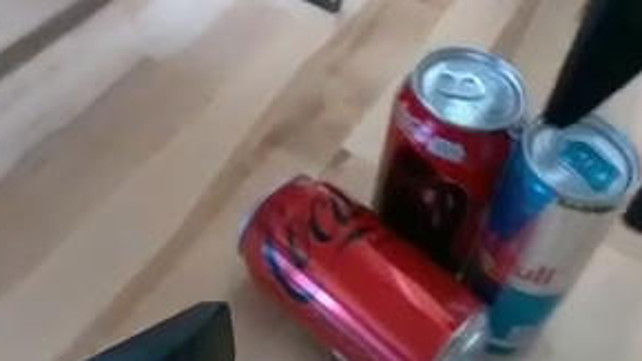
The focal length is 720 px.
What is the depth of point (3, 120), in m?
0.42
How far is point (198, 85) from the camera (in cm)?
46.5
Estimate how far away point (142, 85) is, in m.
0.46
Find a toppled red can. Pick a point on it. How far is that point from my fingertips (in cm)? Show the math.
Where the fingertips would meet: at (486, 336), depth ≈ 11.0 cm
Toppled red can: at (366, 293), depth ≈ 32.4 cm
Forward = object depth − fingertip depth = 32.4 − 11.0 = 21.4 cm
Right of the fingertips ≈ -3.4 cm
Down from the fingertips ≈ 1.8 cm
Distance = √(forward² + right² + down²) = √(21.4² + (-3.4)² + 1.8²) = 21.7 cm
